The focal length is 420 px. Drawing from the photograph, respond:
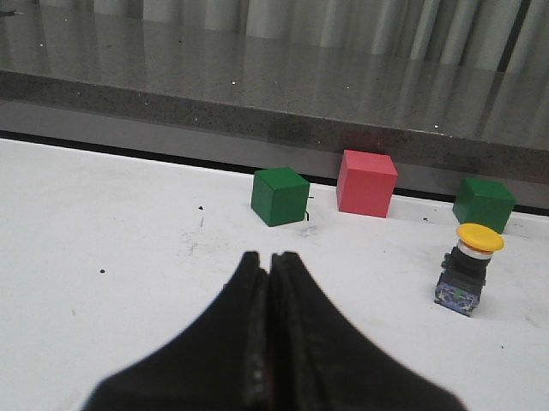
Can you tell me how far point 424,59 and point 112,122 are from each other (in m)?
0.88

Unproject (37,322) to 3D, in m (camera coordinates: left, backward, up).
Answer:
(0.180, -0.320, -0.103)

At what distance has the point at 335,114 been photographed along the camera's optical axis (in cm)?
56.9

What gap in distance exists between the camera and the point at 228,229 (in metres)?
0.46

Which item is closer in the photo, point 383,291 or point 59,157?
point 383,291

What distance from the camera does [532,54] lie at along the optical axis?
1105 mm

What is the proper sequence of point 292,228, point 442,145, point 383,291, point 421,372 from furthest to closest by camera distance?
point 442,145
point 292,228
point 383,291
point 421,372

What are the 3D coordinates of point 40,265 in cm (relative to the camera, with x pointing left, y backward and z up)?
(20.7, -37.5, -7.0)

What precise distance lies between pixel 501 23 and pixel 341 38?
395mm

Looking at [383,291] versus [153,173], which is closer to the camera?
[383,291]

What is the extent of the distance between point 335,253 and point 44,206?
0.32m

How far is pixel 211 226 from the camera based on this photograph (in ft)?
1.52

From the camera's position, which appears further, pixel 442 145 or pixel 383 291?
pixel 442 145

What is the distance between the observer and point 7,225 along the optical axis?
1.387 feet

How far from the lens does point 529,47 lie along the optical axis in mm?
1096

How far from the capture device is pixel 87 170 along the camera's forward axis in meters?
0.54

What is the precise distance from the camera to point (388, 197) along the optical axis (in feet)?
1.68

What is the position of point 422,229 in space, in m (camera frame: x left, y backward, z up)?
(-0.178, -0.512, -0.053)

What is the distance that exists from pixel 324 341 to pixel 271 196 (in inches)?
15.19

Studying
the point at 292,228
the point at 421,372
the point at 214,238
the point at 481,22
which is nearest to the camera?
the point at 421,372

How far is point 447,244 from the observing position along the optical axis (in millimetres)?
489

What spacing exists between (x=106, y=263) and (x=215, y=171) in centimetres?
22.7

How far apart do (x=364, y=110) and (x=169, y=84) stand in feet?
0.91
